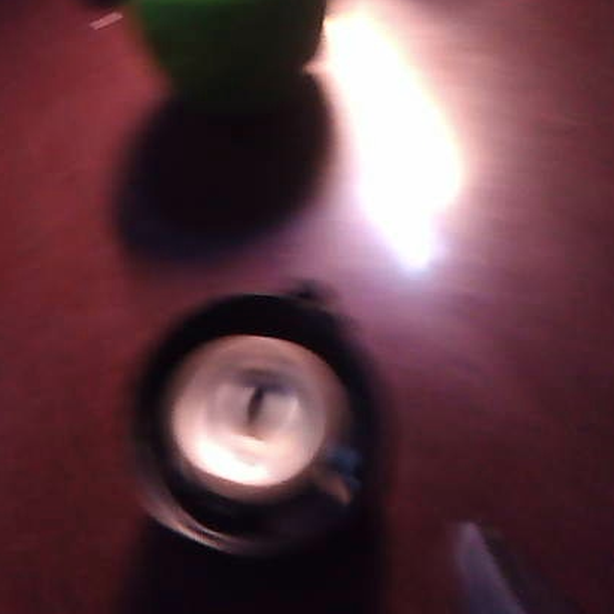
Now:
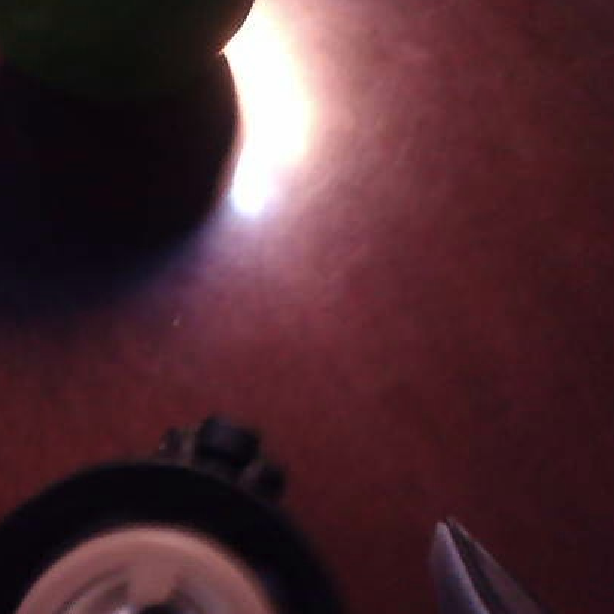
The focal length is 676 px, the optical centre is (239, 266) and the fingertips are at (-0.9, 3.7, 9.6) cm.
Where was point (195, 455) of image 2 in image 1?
[290, 294]
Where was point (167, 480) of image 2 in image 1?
[272, 308]
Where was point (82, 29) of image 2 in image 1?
[217, 59]
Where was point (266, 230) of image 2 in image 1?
[357, 191]
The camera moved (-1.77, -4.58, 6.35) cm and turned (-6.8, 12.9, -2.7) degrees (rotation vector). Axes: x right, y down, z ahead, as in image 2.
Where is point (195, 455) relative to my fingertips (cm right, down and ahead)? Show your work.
In image 1: (290, 294)
Lens distortion: small
With the camera's turn undone = (290, 294) rotated by (6.8, -12.9, 2.7) degrees = (137, 212)
Shift in y = 212 - 455 = -243 px
Pixels from centre = 212 - 266 = -54 px
Depth = (focal length · move down - pixels from centre · move ahead) / shift = (676 · (-4.58) - (-54) · 6.35) / (-243) = (-3096.08 - (-342.9)) / (-243) = -2753.18 / (-243) = 11.3 cm
Right of the camera = (x - centre x) · depth / focal length = (195 - 239) · 11.3 / 676 = -0.7 cm
Down from the camera = (y - centre y) · depth / focal length = (455 - 266) · 11.3 / 676 = 3.2 cm
Offset = (right, down, depth) - fingertips = (-0.7, 3.2, 11.3) - (-0.9, 3.7, 9.6) = (0.2, -0.5, 1.7) cm
Is that point where the fingertips would close? no
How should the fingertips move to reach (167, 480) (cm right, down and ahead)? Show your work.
In image 1: (272, 308)
Lens distortion: small
With the camera's turn undone = (272, 308) rotated by (6.8, -12.9, 2.7) degrees = (118, 225)
Shift in y = 225 - 480 = -255 px
Pixels from centre = 225 - 266 = -41 px
Depth = (focal length · move down - pixels from centre · move ahead) / shift = (676 · (-4.58) - (-41) · 6.35) / (-255) = (-3096.08 - (-260.35)) / (-255) = -2835.73 / (-255) = 11.1 cm
Right of the camera = (x - centre x) · depth / focal length = (167 - 239) · 11.1 / 676 = -1.2 cm
Down from the camera = (y - centre y) · depth / focal length = (480 - 266) · 11.1 / 676 = 3.5 cm
Offset = (right, down, depth) - fingertips = (-1.2, 3.5, 11.1) - (-0.9, 3.7, 9.6) = (-0.3, -0.2, 1.5) cm
Is that point where the fingertips would close? maybe
